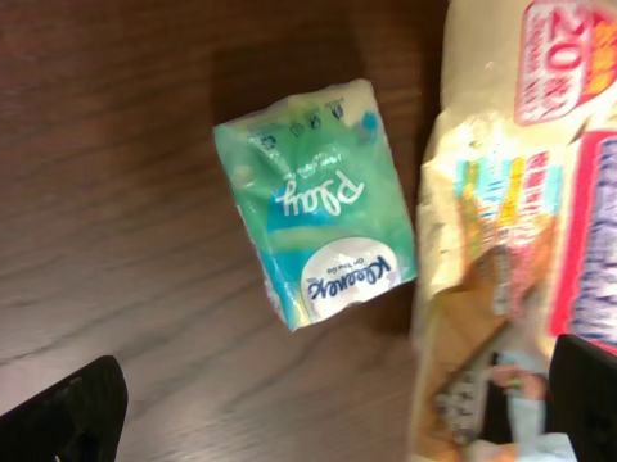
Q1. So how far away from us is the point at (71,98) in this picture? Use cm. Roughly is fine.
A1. 14 cm

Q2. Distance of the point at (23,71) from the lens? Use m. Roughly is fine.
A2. 0.13 m

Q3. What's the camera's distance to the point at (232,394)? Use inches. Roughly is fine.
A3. 7 in

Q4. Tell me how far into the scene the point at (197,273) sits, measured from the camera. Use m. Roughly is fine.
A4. 0.17 m

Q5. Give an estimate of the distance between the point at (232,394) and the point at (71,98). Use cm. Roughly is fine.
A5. 13 cm

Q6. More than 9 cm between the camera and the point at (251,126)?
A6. Yes

